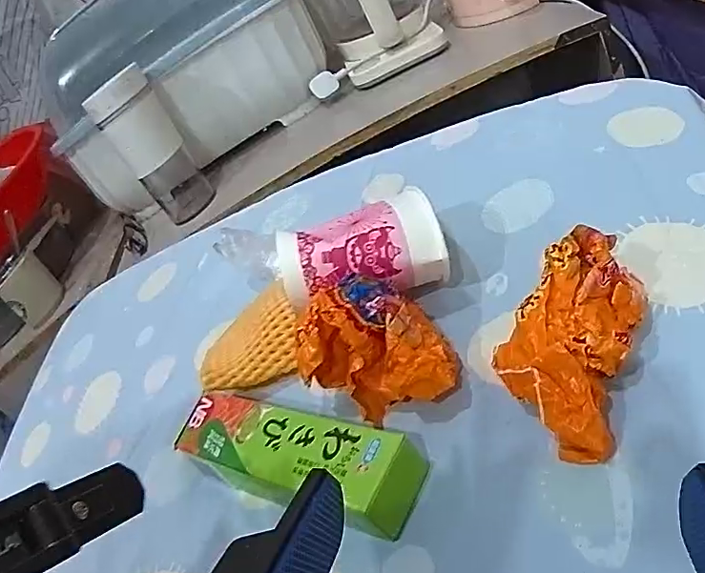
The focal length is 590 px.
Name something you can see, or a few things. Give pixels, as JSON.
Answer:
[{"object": "green box", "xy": [308, 458]}]

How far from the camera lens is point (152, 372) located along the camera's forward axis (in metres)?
0.444

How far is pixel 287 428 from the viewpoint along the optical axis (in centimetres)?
27.9

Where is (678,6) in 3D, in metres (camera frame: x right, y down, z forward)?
(0.360, -0.346, 0.566)

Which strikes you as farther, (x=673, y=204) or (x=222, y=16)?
(x=222, y=16)

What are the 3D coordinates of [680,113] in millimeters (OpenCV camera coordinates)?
(216, -124, 347)

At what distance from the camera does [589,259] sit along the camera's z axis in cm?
23.5

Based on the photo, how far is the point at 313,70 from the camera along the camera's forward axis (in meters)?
0.760

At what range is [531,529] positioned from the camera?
20.8cm

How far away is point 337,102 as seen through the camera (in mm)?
769

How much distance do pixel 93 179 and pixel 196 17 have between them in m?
0.257

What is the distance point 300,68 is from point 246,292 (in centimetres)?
41.6

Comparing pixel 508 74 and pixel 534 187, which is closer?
pixel 534 187

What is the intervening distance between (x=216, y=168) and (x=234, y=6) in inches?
8.94

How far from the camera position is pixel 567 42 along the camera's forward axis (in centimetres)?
62.0

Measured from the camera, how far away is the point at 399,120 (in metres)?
0.657

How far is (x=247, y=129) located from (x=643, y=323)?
647mm
